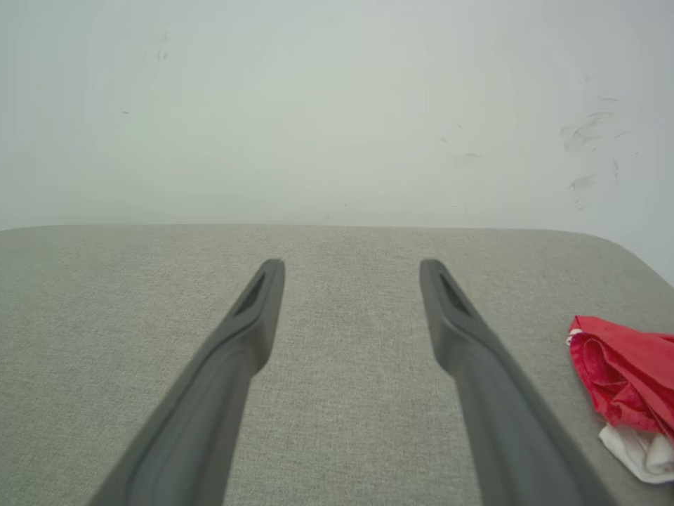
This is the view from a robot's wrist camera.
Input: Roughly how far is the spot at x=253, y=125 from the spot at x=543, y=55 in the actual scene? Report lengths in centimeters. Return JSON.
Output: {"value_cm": 50.8}
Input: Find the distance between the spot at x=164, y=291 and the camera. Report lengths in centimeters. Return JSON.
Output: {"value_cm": 39.8}
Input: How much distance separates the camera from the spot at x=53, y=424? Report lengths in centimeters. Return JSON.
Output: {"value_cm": 26.6}
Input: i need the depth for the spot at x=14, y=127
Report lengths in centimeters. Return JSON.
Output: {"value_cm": 72.0}
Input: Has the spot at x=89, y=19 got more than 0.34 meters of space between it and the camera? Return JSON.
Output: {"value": true}
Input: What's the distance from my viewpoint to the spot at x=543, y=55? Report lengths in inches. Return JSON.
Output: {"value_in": 20.5}
